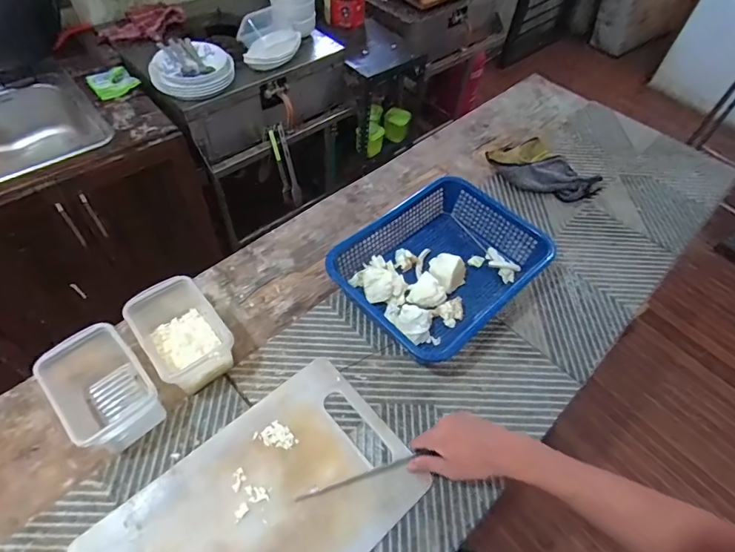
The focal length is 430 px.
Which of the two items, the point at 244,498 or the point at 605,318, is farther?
the point at 605,318

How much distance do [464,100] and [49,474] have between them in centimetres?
205.1

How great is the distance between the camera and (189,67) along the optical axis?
1.205 metres

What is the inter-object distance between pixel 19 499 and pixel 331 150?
1313 mm

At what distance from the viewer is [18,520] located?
1.797 feet

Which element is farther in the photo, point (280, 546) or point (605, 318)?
point (605, 318)

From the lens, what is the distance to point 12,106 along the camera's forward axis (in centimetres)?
127.8

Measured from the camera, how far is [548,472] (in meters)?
0.479

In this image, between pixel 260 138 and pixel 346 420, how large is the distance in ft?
3.417

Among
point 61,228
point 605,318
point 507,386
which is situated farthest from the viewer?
point 61,228

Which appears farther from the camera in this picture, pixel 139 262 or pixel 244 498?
pixel 139 262

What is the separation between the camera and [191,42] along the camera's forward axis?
1225 mm

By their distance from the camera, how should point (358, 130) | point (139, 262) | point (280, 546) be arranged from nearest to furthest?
1. point (280, 546)
2. point (139, 262)
3. point (358, 130)

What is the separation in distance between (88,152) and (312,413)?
2.969 feet

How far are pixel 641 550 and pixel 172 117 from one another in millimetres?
1362

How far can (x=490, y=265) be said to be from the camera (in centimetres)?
80.7

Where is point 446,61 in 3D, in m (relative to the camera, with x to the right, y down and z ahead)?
(0.323, -0.874, 1.755)

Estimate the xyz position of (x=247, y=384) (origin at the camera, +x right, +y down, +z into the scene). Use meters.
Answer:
(-0.184, 0.167, 0.660)

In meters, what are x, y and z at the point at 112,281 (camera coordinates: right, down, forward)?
(-0.764, 0.017, 1.285)

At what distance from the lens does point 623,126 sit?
1.077 metres

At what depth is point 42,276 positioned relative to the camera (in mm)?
1186

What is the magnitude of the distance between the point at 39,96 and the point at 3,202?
1.557 ft

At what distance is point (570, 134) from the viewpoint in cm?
105.7
